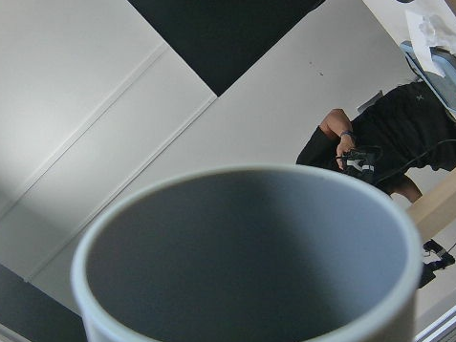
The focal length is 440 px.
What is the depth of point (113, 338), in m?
0.085
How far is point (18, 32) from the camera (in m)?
2.532
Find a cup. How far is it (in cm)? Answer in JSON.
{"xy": [257, 261], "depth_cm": 14.2}
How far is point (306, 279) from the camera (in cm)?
14.0
